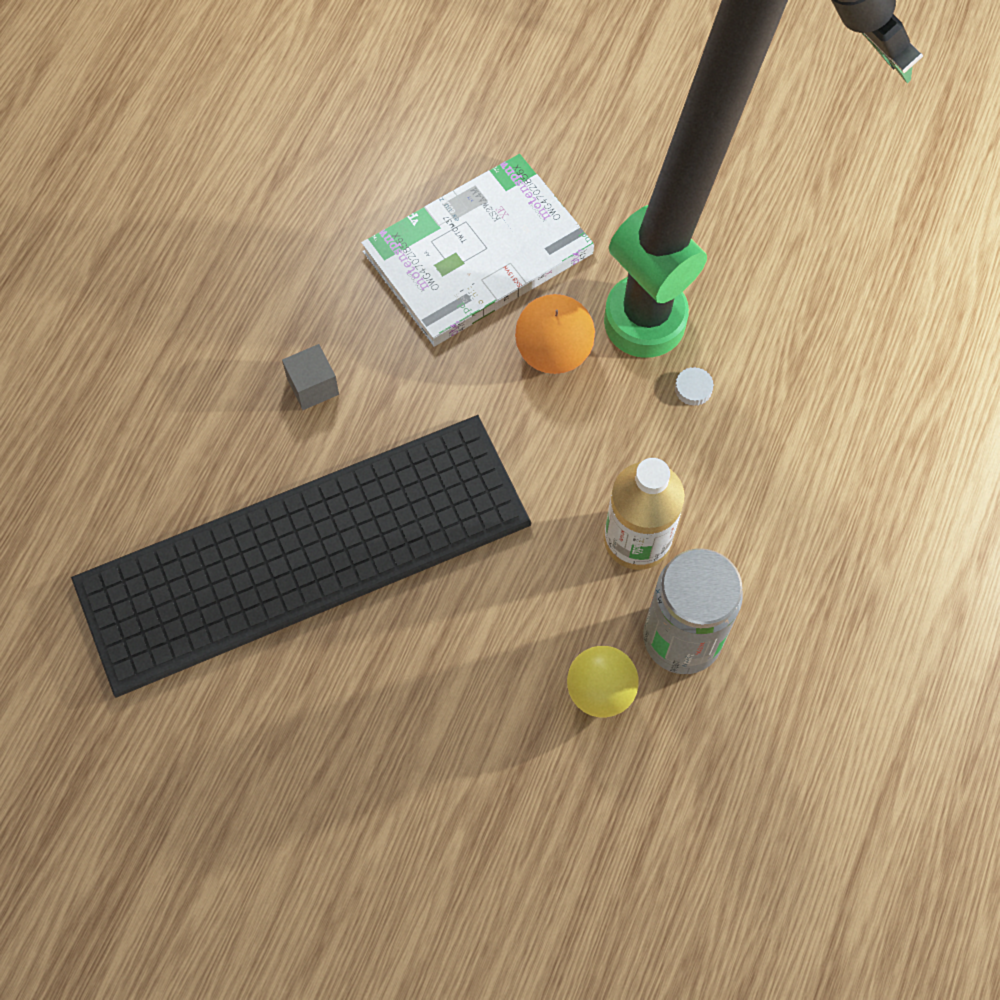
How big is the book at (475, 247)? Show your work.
Actual size ≈ 20.8 cm
Opposite edges: (396, 295), (557, 200)
Size in pixels = √((557 - 396)² + (295 - 200)²) = 187 px
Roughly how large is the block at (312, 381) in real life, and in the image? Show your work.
Actual size ≈ 5.4 cm
Opposite edges: (300, 352), (321, 401)
Size in pixels = √((321 - 300)² + (401 - 352)²) = 53 px
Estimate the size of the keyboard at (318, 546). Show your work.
Actual size ≈ 43.2 cm
Opposite edges: (93, 637), (506, 472)
Size in pixels = √((506 - 93)² + (637 - 472)²) = 445 px
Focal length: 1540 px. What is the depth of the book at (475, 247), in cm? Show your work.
Depth = focal length × actual size / size in pixels = 1540 × 20.8 / 187 = 171.3 cm
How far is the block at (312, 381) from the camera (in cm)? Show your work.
Depth = focal length × actual size / size in pixels = 1540 × 5.4 / 53 = 156.9 cm
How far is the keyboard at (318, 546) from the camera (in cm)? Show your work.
Depth = focal length × actual size / size in pixels = 1540 × 43.2 / 445 = 149.5 cm
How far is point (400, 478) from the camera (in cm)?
153.8
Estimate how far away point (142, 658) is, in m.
1.463
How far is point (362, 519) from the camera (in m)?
1.521
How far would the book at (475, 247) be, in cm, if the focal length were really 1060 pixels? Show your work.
Depth = focal length × actual size / size in pixels = 1060 × 20.8 / 187 = 117.9 cm
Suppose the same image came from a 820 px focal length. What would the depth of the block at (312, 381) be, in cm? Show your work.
Depth = focal length × actual size / size in pixels = 820 × 5.4 / 53 = 83.5 cm
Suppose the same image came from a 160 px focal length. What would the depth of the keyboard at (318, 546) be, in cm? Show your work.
Depth = focal length × actual size / size in pixels = 160 × 43.2 / 445 = 15.5 cm
